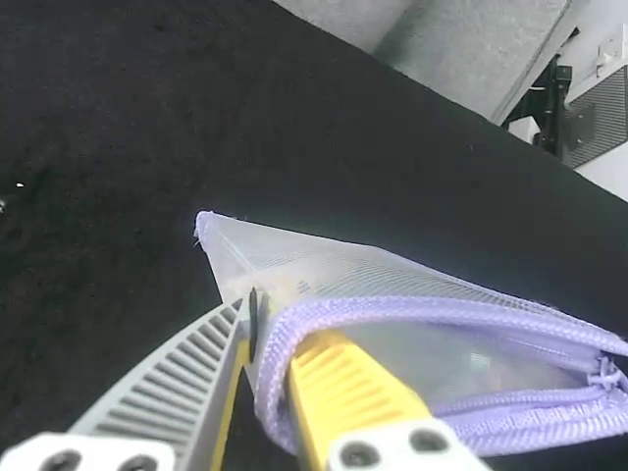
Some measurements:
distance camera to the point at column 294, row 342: 10.6cm
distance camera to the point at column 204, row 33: 36.0cm
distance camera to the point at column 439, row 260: 35.0cm
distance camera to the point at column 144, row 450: 7.0cm
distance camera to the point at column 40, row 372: 24.8cm
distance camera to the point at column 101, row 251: 28.0cm
